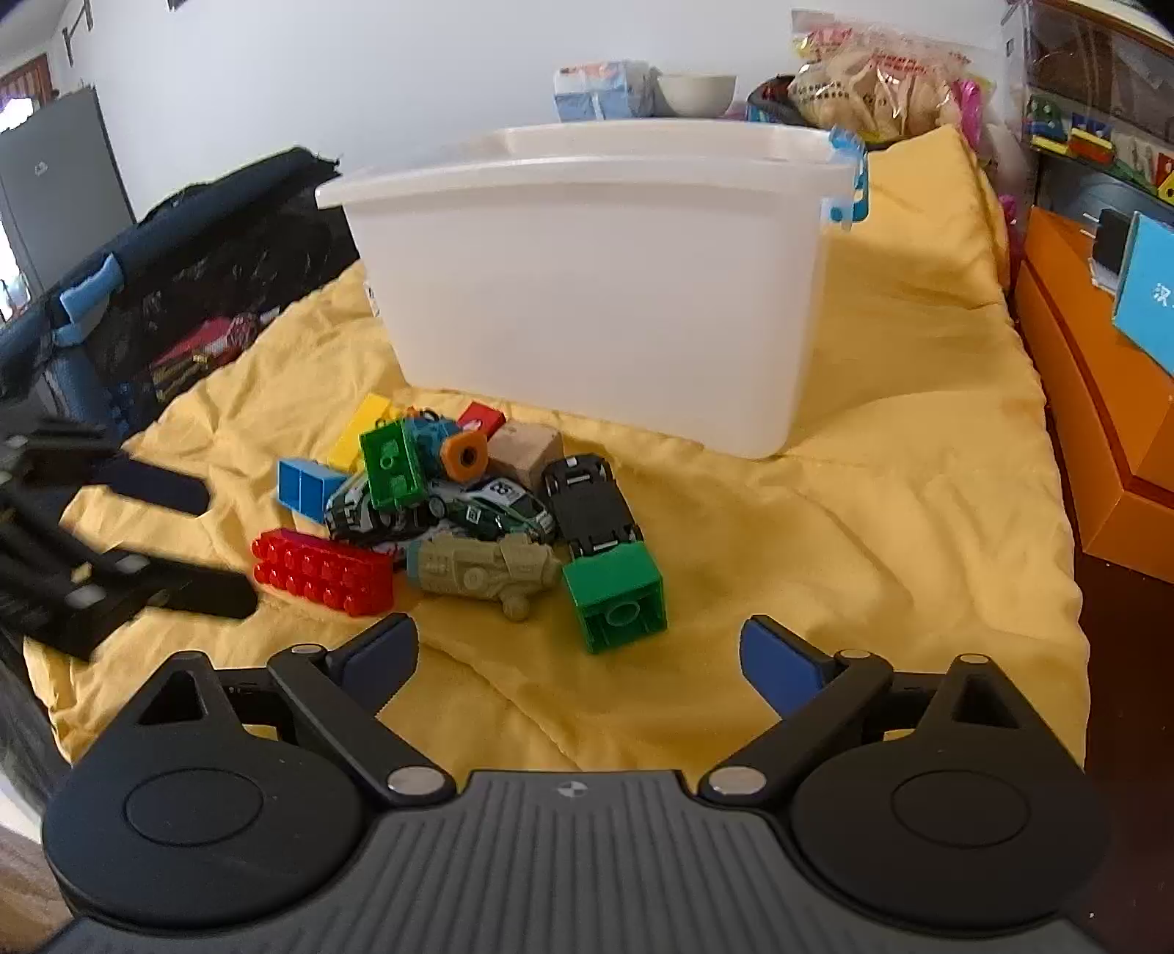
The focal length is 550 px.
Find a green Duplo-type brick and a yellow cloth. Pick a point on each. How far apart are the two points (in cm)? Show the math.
Green Duplo-type brick: at (617, 588), depth: about 18.4 cm
Yellow cloth: at (907, 528), depth: about 20.7 cm
Offset across the image: about 13.0 cm
Depth offset = 20.7 - 18.4 = 2.3 cm
Straight-line distance = sqrt(offset across the image^2 + depth offset^2) = sqrt(13.0^2 + 2.3^2) = 13.2 cm
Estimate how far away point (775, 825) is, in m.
0.047
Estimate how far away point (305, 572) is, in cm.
21.2
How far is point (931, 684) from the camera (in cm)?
8.0
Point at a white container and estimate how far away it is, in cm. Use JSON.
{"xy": [629, 273], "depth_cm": 21.1}
